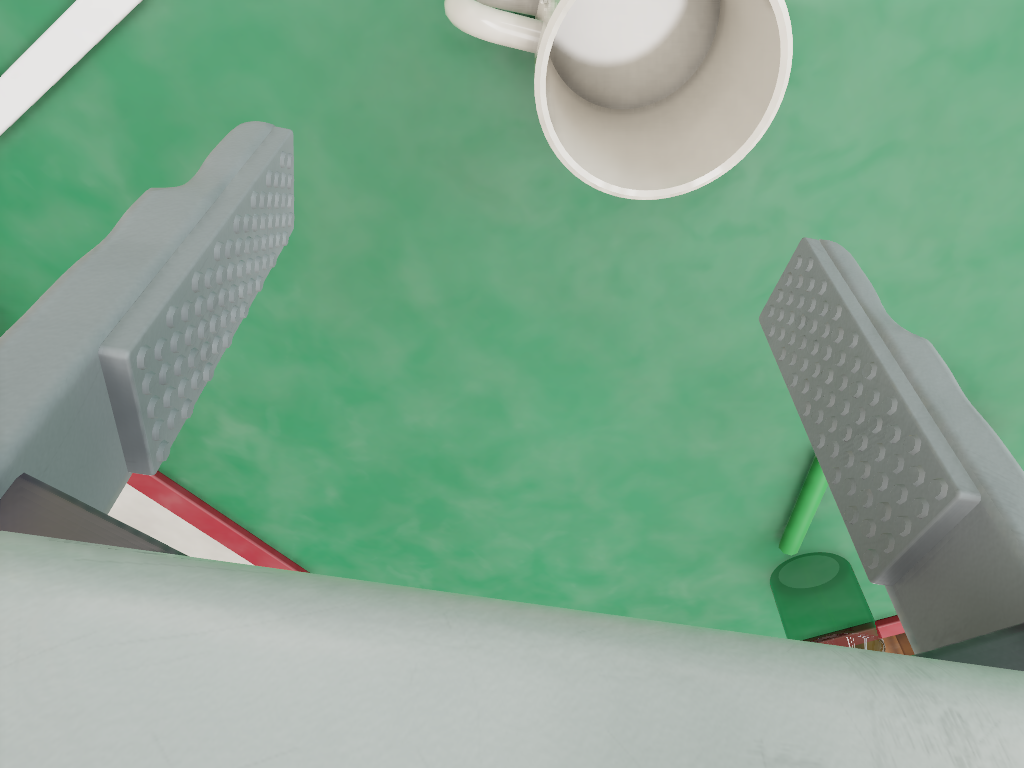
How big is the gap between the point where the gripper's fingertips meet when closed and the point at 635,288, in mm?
271

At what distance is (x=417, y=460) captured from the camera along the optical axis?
0.506m

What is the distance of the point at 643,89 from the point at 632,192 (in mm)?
87

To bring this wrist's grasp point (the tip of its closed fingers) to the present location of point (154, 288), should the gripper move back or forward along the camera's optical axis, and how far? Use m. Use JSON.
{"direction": "back", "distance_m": 0.056}

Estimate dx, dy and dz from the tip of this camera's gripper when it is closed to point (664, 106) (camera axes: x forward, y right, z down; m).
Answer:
(0.176, 0.065, -0.099)

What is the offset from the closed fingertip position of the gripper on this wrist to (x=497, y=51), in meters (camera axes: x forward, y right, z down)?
(0.175, -0.014, -0.124)

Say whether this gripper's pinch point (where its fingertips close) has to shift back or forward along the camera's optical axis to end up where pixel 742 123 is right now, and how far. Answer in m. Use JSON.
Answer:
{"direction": "forward", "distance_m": 0.119}

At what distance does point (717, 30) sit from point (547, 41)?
0.383 ft

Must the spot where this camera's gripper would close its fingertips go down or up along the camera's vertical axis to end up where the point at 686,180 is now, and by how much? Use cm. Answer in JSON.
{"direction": "up", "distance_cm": 4.8}

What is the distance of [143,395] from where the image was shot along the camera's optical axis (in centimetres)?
8.3

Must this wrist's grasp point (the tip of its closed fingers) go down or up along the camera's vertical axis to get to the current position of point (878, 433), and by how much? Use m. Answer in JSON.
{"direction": "down", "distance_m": 0.040}

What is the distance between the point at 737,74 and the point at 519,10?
0.309 feet

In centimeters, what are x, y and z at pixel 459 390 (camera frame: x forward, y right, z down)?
(45.9, -3.6, 0.4)

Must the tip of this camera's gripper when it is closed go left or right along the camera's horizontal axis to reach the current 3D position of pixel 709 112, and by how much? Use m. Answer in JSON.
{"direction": "right", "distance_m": 0.077}

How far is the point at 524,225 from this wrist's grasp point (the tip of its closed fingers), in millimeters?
241

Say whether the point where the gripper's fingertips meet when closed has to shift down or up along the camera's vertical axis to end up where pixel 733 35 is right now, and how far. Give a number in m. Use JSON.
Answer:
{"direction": "up", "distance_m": 0.114}

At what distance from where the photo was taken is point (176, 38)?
1.032 ft

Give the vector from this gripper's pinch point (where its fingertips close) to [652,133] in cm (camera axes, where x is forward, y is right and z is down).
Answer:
(16.2, 5.6, -8.1)

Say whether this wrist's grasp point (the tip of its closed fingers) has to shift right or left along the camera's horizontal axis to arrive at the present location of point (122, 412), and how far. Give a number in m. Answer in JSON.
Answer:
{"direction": "left", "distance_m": 0.055}

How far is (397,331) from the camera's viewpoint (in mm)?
427
